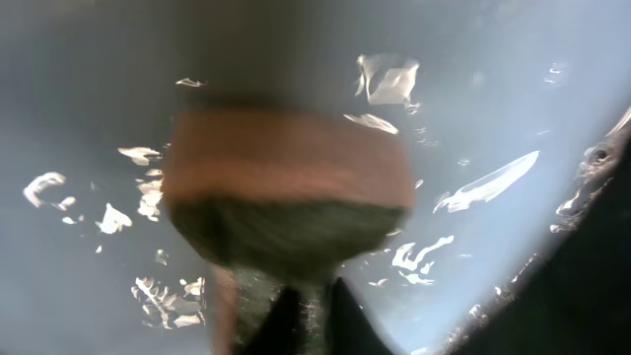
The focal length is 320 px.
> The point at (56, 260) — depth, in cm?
The camera is 9.9 cm from the point at (56, 260).
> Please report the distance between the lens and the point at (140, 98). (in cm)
Approximately 7.5 cm.
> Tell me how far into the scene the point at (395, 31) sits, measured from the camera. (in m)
Estimated at 0.069 m.
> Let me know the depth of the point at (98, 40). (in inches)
Maybe 2.7 in.
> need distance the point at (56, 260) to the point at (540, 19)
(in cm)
Roughly 14.7 cm.
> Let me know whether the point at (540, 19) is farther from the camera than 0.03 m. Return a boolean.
True
